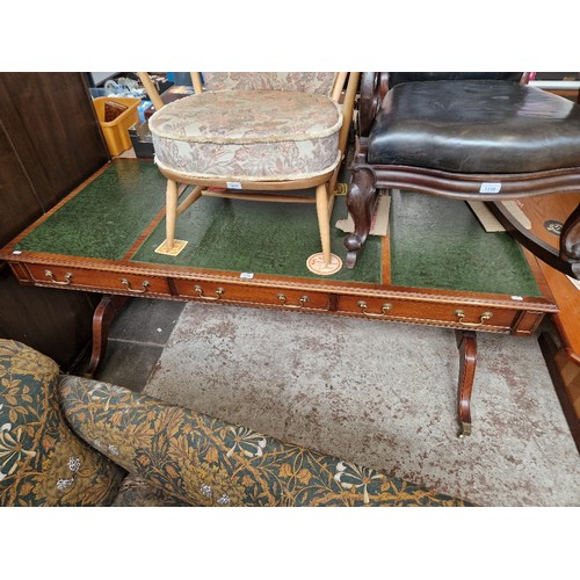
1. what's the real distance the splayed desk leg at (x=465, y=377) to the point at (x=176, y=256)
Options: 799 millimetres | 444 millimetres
799 millimetres
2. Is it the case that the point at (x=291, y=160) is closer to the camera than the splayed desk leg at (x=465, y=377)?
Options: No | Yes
Yes
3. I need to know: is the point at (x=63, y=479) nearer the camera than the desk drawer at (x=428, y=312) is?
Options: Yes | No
Yes
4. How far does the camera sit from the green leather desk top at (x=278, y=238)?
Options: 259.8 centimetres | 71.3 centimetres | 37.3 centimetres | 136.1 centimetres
136.1 centimetres
